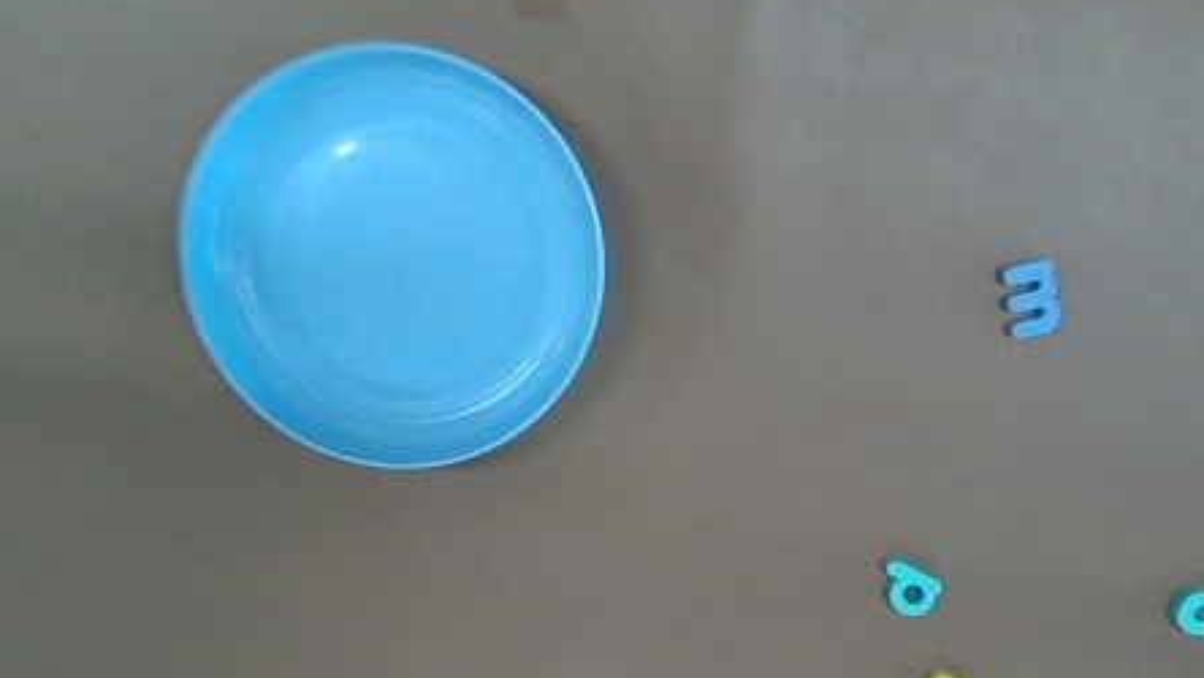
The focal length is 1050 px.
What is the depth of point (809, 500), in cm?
54.3
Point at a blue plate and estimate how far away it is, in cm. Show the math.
Position in the image: (391, 250)
Edges: (180, 256), (603, 256)
Apparent span = 603 - 180 = 423 px
Physical span ≈ 19.7 cm
Distance from the camera = focal length · physical span / apparent span = 1050 · 19.7 / 423 = 48.9 cm
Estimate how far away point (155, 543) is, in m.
0.550
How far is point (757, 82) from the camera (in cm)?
49.4
